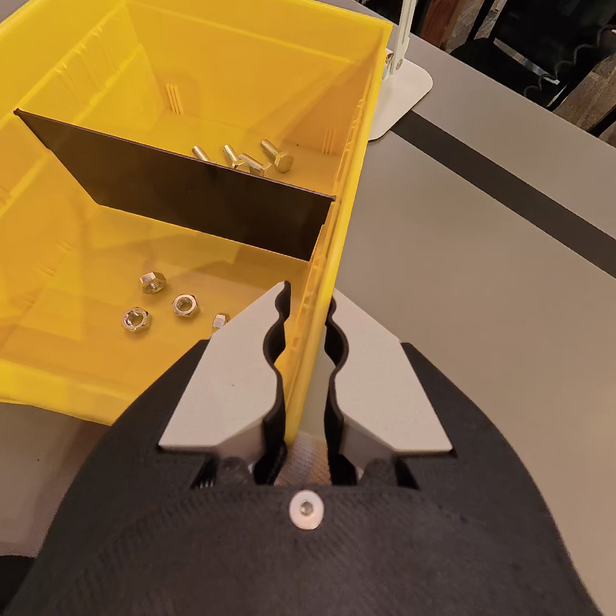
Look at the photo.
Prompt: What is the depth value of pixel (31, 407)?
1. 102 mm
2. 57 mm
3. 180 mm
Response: 3

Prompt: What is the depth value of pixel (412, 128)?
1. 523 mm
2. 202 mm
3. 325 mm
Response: 3

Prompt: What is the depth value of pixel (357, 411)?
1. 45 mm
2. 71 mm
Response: 2

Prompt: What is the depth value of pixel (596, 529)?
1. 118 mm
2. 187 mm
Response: 2

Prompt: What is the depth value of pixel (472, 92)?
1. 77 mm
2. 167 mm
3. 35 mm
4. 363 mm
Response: 4

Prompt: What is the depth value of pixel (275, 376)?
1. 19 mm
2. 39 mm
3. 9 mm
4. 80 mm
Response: 4

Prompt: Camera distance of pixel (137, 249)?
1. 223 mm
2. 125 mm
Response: 1

